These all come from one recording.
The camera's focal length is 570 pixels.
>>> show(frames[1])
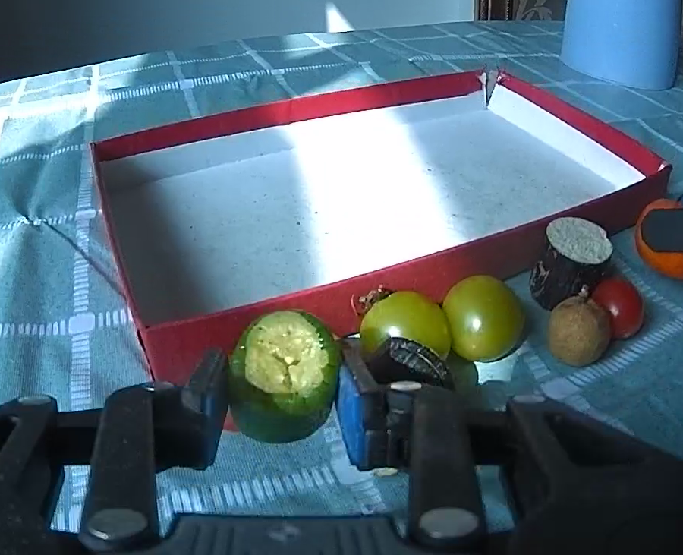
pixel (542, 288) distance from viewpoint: 0.25 metres
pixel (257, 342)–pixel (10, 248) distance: 0.22 metres
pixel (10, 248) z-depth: 0.28 metres
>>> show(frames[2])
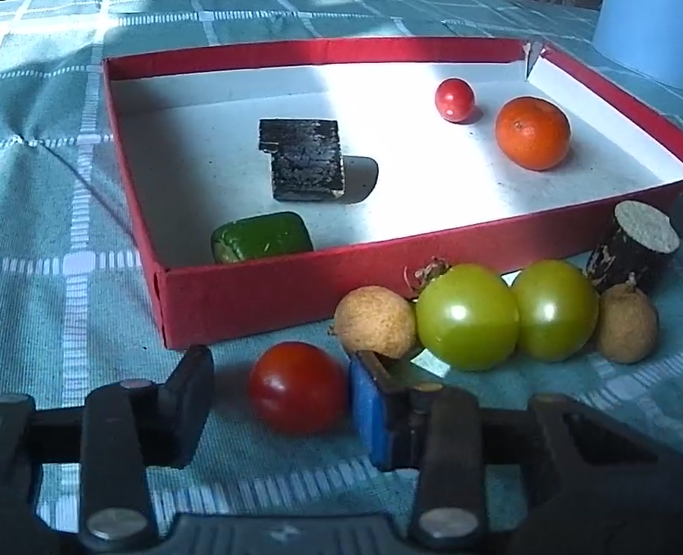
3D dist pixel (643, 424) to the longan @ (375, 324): 0.10 metres
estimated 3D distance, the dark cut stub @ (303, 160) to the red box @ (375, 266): 0.06 metres
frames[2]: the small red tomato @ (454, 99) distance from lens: 0.32 metres
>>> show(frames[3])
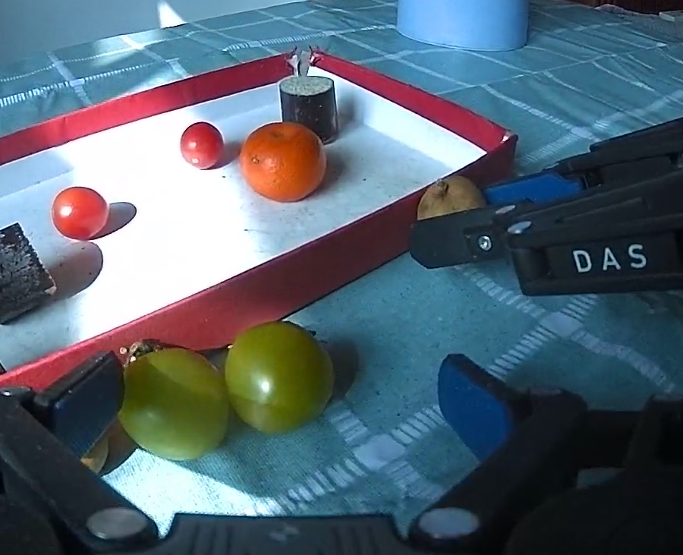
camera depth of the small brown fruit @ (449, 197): 0.21 metres
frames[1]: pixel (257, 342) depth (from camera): 0.14 metres
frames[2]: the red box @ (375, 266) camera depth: 0.18 metres
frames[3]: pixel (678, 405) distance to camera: 0.08 metres
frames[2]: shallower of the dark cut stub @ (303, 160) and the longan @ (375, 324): the longan
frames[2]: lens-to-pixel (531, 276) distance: 0.19 metres
